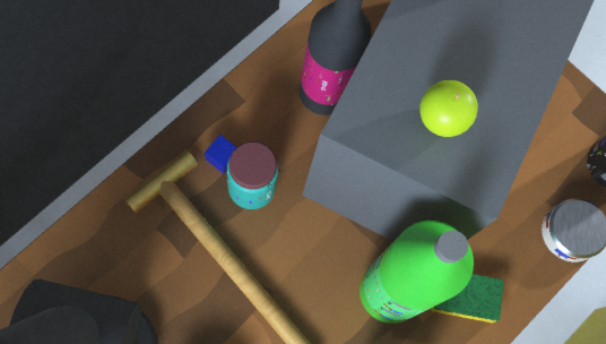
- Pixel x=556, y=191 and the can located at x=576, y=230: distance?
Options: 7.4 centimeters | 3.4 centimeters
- 7.4 centimeters
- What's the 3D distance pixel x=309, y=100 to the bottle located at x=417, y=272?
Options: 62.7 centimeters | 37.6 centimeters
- 37.6 centimeters
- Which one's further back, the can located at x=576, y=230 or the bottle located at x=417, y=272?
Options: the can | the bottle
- the can
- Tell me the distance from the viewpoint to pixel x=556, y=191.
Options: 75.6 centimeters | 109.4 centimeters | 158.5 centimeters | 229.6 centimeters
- 109.4 centimeters
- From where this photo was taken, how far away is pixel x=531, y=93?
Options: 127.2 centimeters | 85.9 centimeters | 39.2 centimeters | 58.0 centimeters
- 85.9 centimeters
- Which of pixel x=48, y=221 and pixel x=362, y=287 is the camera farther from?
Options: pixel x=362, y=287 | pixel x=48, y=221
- pixel x=48, y=221
